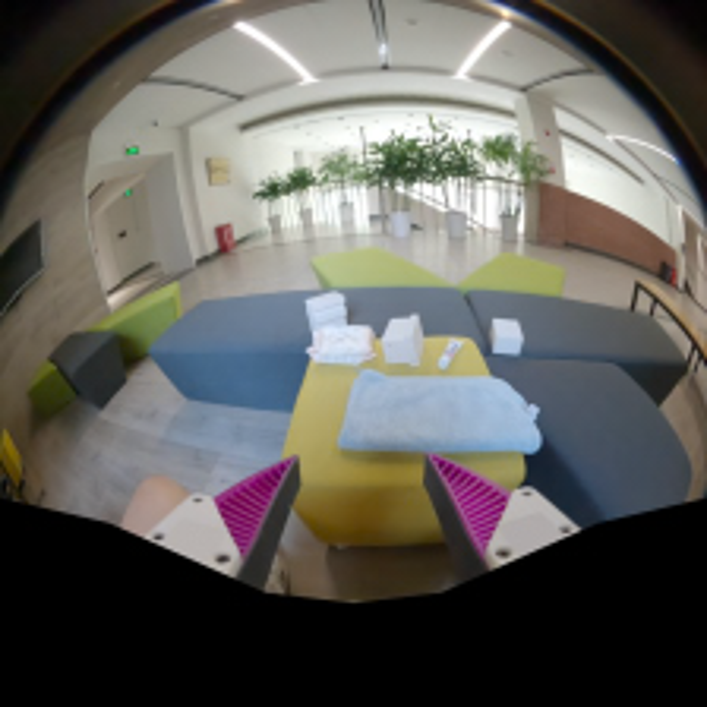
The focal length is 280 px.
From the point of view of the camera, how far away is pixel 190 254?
4243 mm

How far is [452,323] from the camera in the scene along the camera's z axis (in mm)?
849

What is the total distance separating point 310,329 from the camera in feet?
2.99

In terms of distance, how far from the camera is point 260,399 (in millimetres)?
1073

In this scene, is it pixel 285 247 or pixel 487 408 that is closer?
pixel 487 408

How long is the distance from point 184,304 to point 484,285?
3009 millimetres

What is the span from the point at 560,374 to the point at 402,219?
391.6 centimetres

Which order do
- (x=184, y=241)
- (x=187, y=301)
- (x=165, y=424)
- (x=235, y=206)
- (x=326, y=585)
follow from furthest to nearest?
(x=235, y=206) → (x=184, y=241) → (x=187, y=301) → (x=165, y=424) → (x=326, y=585)

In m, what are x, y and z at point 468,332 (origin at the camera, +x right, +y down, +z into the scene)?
(0.352, -0.061, 0.796)

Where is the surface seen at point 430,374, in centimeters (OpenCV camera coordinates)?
(16.6, 4.5, 58.1)

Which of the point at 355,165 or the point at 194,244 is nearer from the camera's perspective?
the point at 194,244

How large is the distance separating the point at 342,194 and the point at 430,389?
637.1 cm

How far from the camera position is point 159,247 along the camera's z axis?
4216mm

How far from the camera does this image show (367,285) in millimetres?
1208

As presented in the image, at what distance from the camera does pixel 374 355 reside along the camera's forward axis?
25.17 inches

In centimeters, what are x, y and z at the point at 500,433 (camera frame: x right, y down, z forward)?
(24.0, 13.3, 39.5)

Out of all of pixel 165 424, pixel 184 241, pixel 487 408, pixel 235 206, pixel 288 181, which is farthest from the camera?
pixel 288 181

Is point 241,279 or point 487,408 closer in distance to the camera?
point 487,408

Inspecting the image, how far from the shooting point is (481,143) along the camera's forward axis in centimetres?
295.3

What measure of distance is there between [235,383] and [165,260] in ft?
16.77

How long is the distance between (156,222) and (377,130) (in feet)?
18.66

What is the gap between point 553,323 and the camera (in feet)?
2.58

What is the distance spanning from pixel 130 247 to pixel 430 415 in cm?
823.6
